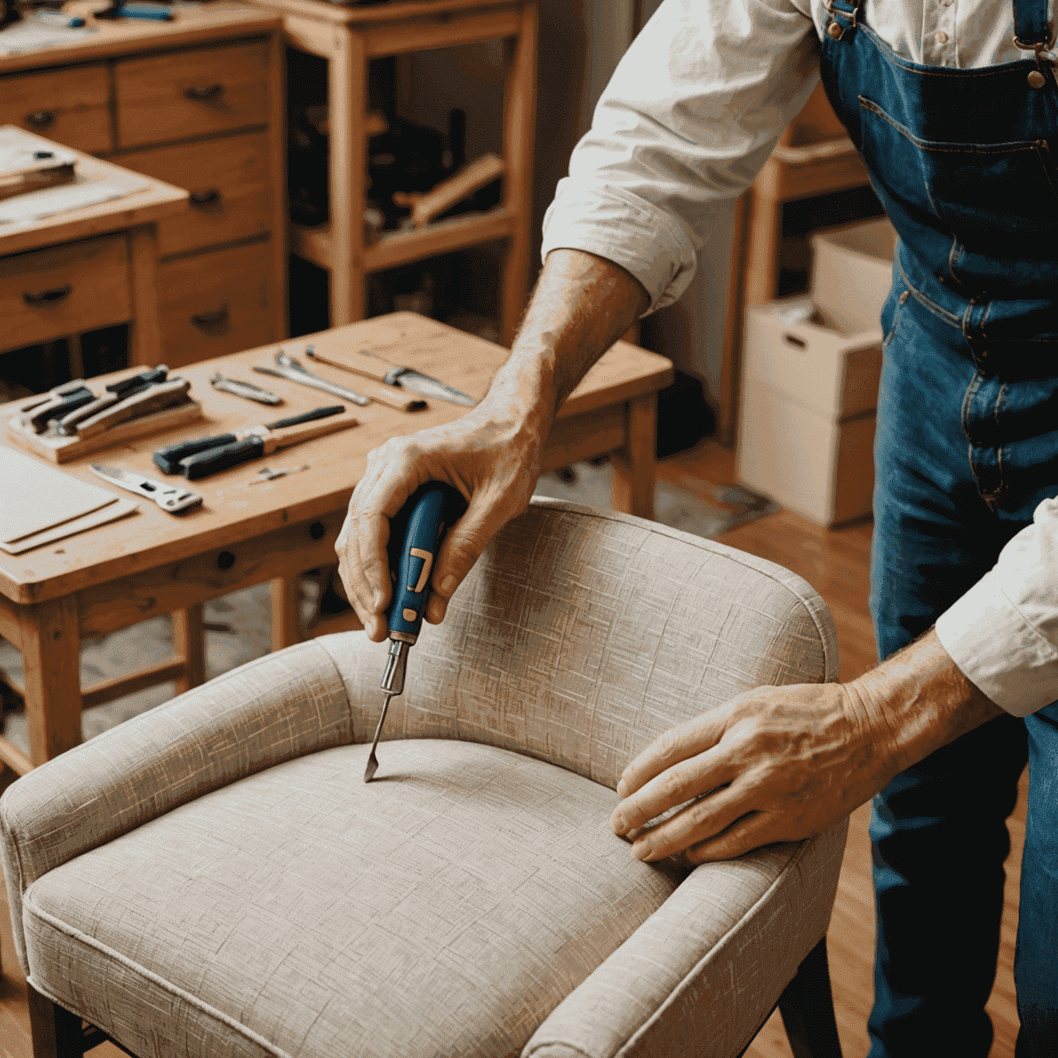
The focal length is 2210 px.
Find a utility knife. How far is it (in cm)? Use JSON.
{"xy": [150, 489], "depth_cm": 206.8}
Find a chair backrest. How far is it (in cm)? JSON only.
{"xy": [596, 641], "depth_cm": 175.8}
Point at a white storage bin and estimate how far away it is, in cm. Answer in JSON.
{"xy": [807, 412], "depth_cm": 321.3}
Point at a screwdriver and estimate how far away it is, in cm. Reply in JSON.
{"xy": [412, 581], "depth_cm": 166.1}
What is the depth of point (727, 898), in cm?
157.3
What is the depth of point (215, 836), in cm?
167.5
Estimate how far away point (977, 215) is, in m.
1.61
